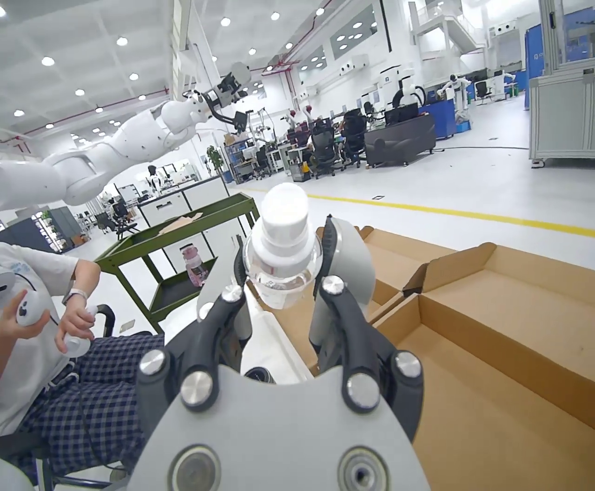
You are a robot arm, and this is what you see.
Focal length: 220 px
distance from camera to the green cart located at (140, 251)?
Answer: 90.8 cm
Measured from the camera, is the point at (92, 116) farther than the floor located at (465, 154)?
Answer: yes
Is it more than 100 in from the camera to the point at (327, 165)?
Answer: yes
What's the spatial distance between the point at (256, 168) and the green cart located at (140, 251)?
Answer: 599.3 cm
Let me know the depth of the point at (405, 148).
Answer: 343.9 cm
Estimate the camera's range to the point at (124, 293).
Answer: 252.3 cm
